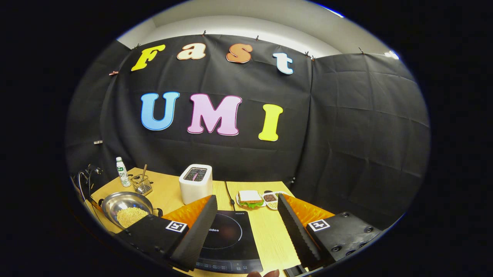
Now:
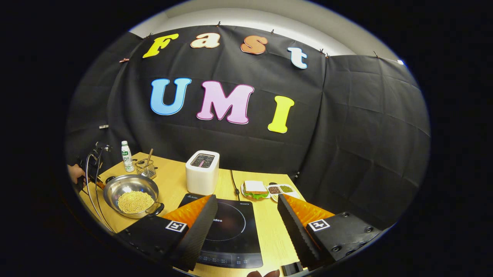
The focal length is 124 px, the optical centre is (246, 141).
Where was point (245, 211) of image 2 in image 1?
[241, 220]
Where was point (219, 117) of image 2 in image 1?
[209, 130]
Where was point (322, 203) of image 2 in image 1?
[321, 203]
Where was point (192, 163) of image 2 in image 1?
[185, 177]
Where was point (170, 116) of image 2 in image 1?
[161, 131]
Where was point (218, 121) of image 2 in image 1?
[208, 134]
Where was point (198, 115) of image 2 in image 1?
[189, 129]
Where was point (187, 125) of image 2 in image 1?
[179, 139]
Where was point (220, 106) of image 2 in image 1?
[209, 119]
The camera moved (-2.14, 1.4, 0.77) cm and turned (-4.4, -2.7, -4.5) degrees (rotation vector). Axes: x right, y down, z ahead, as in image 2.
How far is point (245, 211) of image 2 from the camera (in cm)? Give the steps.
In image 1: (241, 220)
Lens distortion: too large to triangulate
Depth by eye ≈ 38.7 cm
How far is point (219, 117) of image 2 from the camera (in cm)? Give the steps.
In image 1: (209, 130)
Lens distortion: small
Corrected for the turn = (209, 130) rotated by (4.4, 2.7, 4.5) degrees = (216, 118)
Parallax in x = 216 - 219 = -3 px, too small to triangulate
Depth by eye ≈ 85.2 cm
